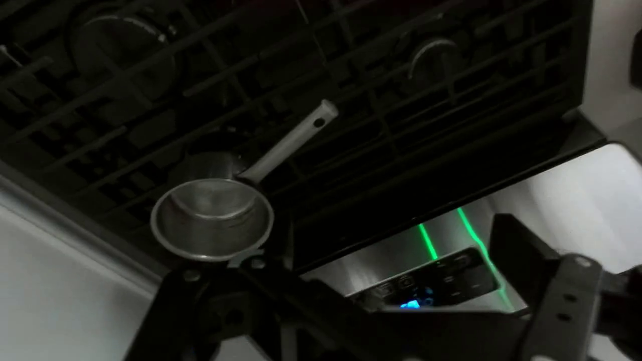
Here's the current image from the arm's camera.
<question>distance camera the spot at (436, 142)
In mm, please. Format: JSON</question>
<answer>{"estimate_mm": 581}</answer>
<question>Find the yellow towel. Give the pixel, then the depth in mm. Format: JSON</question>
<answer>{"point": null, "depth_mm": null}</answer>
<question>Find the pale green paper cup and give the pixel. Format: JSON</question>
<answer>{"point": null}</answer>
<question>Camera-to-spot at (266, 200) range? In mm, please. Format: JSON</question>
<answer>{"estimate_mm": 469}</answer>
